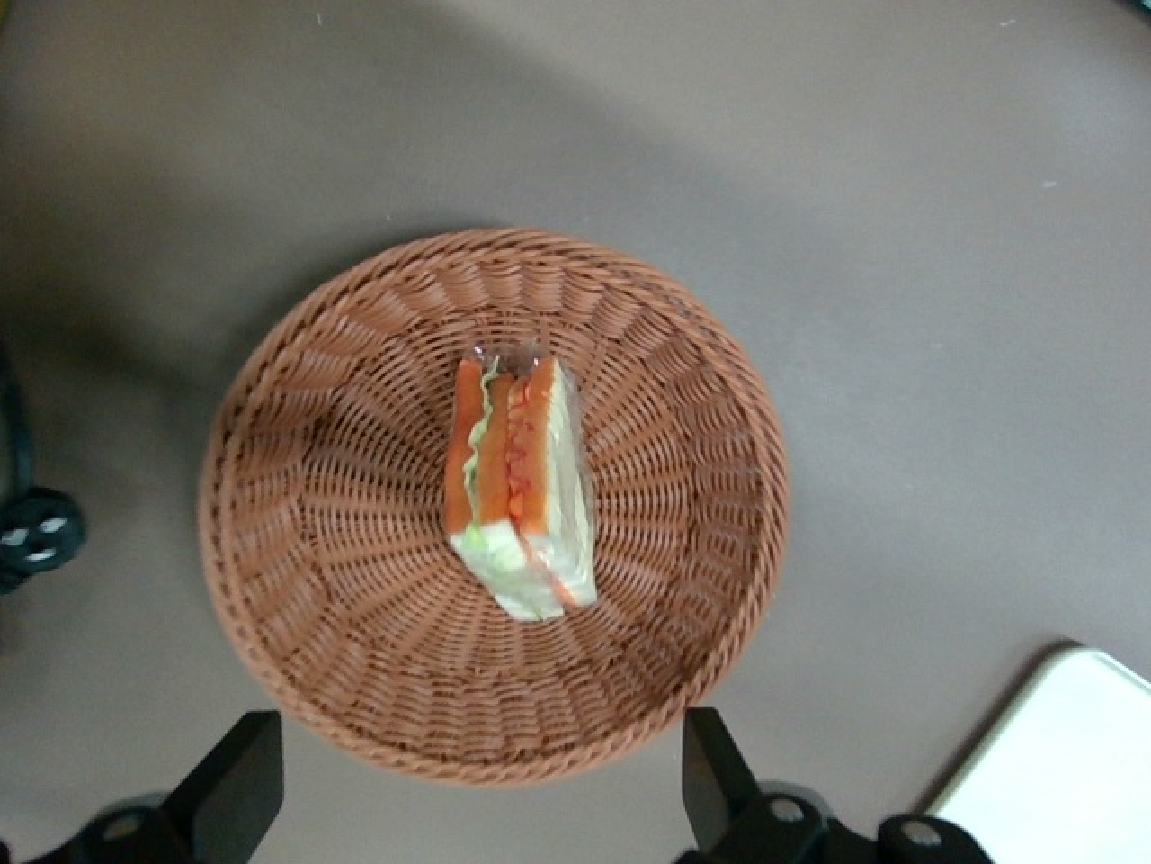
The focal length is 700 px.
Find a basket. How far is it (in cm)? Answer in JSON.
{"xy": [324, 539], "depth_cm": 36.9}
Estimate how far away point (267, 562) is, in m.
0.347
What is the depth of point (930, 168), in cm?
39.3
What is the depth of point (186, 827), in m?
0.107
